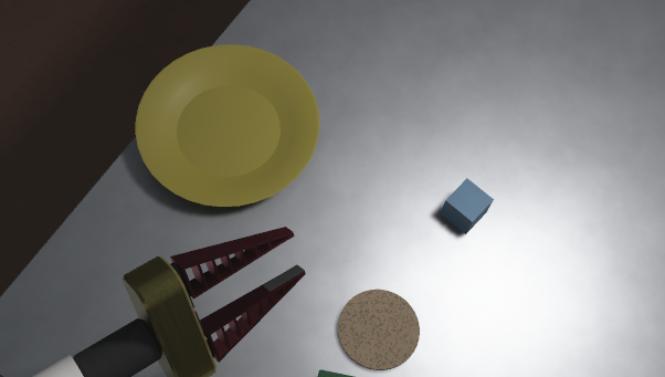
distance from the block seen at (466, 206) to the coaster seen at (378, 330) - 17.2 centimetres
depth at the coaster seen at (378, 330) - 95.1 centimetres
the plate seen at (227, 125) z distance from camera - 104.6 centimetres
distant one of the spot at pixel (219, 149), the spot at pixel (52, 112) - the spot at pixel (52, 112)
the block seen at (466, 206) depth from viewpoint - 97.9 centimetres
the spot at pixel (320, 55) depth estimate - 109.9 centimetres
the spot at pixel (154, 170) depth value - 99.5 centimetres
